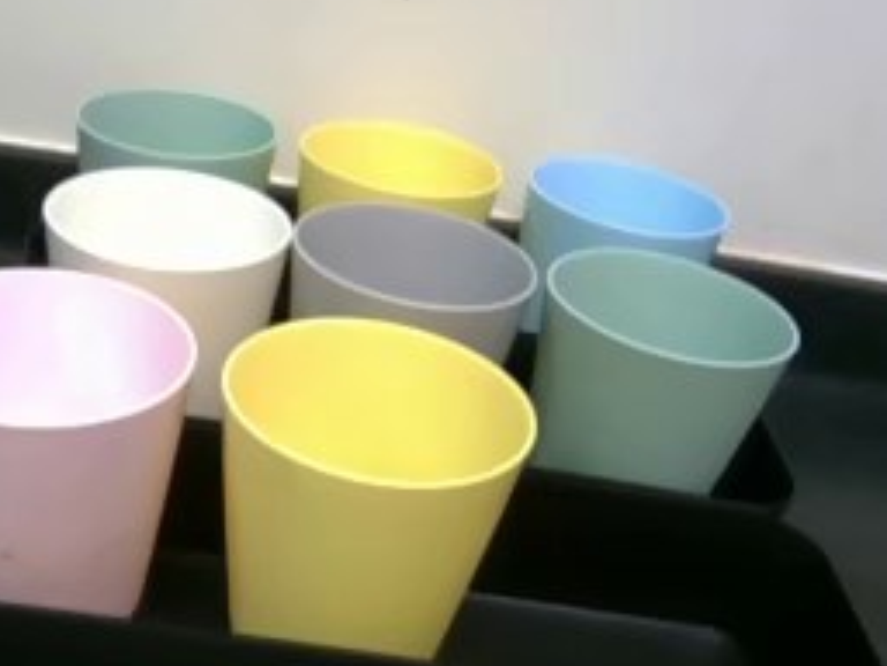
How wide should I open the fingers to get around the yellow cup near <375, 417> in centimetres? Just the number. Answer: 6
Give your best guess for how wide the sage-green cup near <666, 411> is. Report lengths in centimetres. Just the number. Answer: 7
